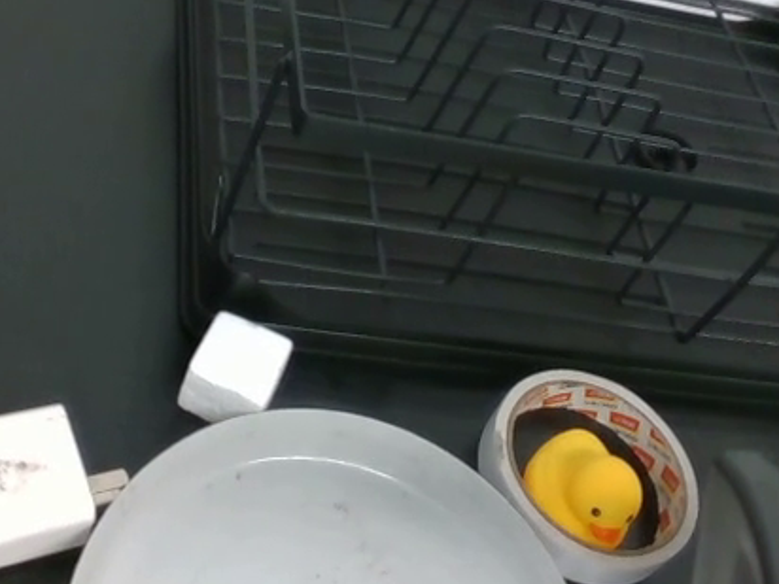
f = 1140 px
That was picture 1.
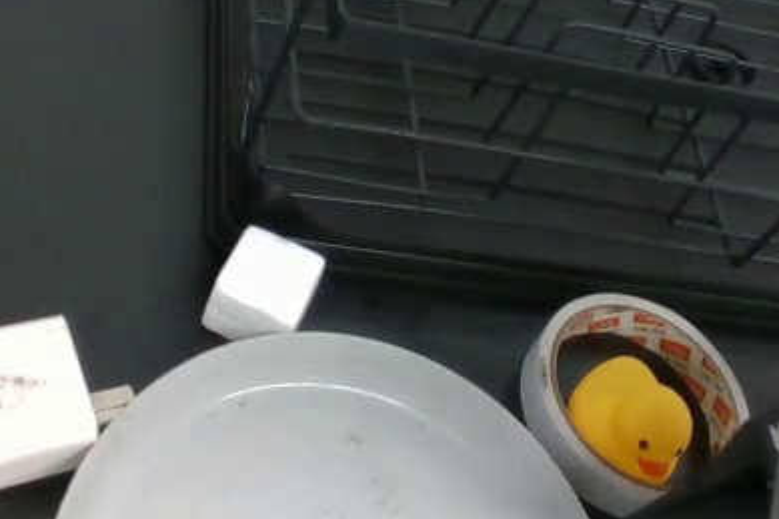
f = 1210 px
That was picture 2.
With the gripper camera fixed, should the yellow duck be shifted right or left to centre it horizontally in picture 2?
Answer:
left
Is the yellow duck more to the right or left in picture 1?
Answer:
right
